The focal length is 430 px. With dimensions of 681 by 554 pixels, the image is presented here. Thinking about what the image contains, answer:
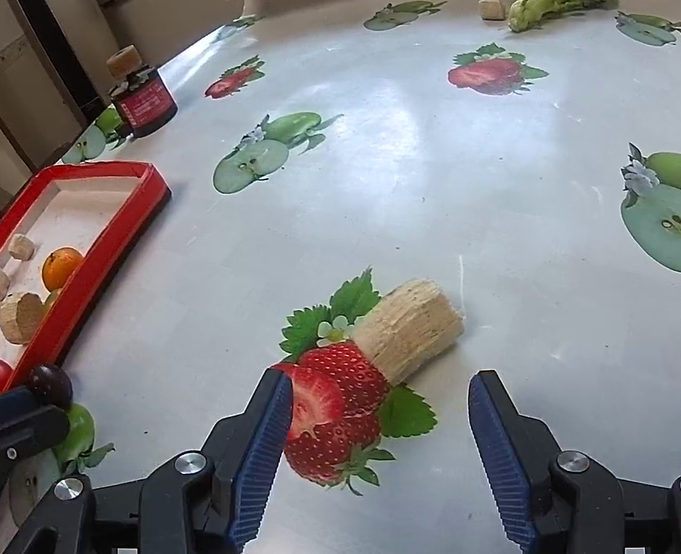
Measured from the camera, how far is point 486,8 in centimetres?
34.0

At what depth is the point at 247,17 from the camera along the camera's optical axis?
21.79 inches

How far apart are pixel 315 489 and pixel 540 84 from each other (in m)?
0.28

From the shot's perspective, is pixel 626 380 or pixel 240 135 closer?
pixel 626 380

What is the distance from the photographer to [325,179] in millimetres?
254

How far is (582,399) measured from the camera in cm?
13.4

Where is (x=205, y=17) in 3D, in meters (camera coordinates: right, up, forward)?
(-0.589, 1.069, 1.514)

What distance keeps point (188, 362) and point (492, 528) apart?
0.15m

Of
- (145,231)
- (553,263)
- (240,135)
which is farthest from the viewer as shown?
(240,135)

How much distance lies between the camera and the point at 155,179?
278 millimetres

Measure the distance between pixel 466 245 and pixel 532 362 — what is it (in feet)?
0.21

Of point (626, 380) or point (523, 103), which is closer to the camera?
point (626, 380)

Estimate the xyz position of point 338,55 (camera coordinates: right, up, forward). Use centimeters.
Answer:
(-0.6, 21.1, 37.6)

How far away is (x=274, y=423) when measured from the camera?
10.2cm

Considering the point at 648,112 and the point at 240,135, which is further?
the point at 240,135

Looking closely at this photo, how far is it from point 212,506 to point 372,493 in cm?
8.3

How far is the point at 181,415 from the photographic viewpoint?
0.599ft

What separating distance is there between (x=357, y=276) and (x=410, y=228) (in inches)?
1.43

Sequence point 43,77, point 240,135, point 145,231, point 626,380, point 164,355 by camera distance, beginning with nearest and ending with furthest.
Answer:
point 626,380
point 164,355
point 145,231
point 240,135
point 43,77

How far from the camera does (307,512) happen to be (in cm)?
14.1

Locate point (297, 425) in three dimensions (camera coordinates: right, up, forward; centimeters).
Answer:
(-1.8, -5.9, 16.5)

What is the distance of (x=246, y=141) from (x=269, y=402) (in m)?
0.26

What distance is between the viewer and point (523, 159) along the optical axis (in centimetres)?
21.6
